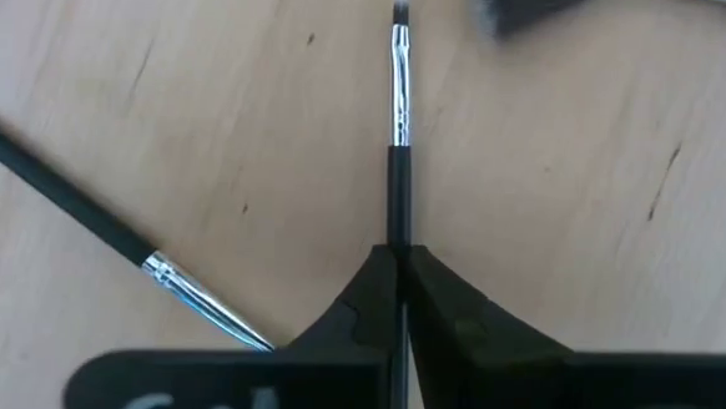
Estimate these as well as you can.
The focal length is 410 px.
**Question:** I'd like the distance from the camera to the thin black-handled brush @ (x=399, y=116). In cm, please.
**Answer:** 10.6 cm

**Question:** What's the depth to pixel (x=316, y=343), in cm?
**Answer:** 6.1 cm

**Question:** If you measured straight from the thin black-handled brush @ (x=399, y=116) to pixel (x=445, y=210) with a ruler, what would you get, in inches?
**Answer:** 1.1 in

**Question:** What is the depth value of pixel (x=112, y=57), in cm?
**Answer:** 10.2 cm

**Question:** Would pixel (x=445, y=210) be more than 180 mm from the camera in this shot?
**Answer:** no

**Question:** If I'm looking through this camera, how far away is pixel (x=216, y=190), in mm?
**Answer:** 108 mm

